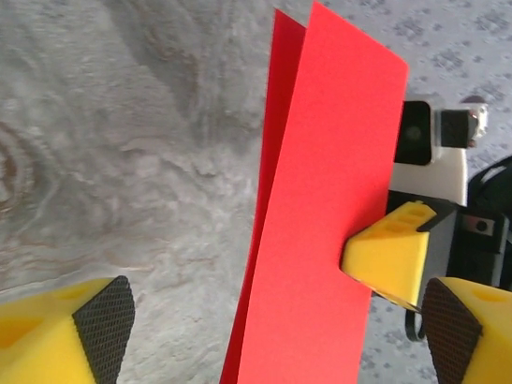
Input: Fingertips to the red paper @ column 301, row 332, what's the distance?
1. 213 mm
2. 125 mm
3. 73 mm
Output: 3
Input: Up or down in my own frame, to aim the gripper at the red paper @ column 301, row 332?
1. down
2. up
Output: 1
